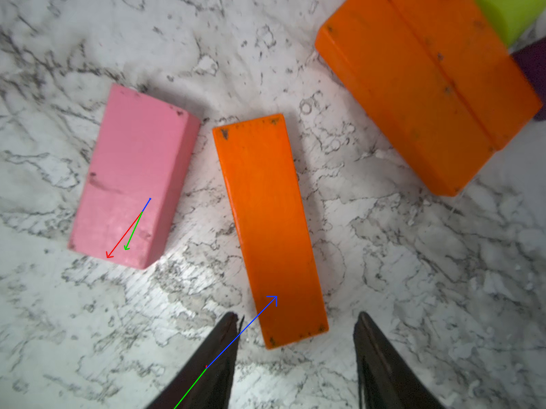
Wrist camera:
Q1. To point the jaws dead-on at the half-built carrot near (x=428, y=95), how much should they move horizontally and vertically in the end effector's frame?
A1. 54 millimetres to the right, 82 millimetres up.

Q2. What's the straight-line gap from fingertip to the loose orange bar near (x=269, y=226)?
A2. 43 millimetres.

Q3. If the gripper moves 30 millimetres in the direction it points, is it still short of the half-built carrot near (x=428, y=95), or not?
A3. Yes.

